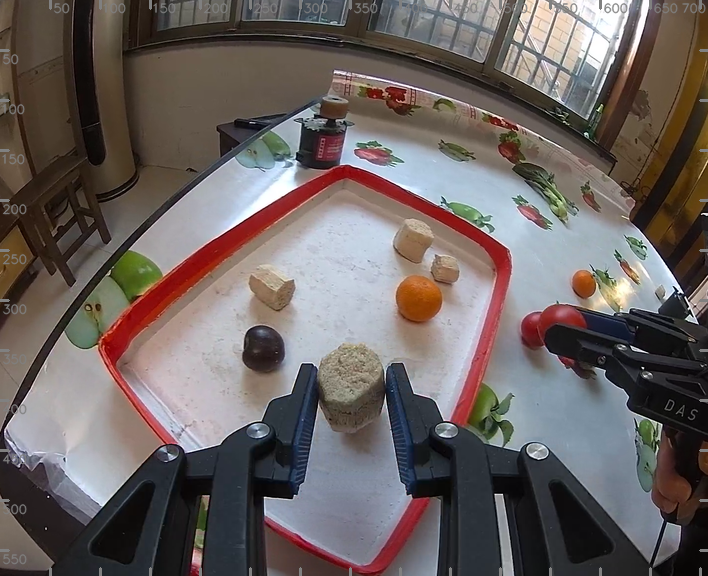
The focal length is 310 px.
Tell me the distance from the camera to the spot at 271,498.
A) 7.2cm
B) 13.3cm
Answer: B) 13.3cm
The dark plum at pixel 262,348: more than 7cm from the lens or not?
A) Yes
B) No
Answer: A) Yes
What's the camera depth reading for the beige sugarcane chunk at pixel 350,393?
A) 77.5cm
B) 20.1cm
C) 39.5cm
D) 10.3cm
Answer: D) 10.3cm
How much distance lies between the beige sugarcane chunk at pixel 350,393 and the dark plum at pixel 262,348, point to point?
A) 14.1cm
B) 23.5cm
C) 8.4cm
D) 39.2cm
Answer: C) 8.4cm
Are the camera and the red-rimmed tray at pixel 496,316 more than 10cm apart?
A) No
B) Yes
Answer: B) Yes
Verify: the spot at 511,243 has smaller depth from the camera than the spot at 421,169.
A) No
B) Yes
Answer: B) Yes
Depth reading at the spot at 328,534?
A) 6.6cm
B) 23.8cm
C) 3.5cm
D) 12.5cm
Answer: D) 12.5cm
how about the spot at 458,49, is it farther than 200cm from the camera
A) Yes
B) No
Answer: B) No
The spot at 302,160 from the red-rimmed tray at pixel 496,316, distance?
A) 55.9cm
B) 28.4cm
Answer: B) 28.4cm
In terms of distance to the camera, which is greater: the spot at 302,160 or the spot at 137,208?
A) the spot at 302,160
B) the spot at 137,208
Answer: B) the spot at 137,208
